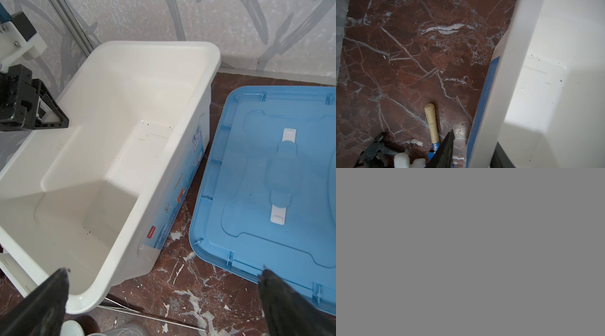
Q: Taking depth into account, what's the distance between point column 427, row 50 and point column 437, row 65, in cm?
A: roughly 3.8 centimeters
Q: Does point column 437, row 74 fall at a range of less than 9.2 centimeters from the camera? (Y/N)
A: N
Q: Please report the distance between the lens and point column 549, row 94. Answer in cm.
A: Point column 549, row 94 sits about 22.7 centimeters away.
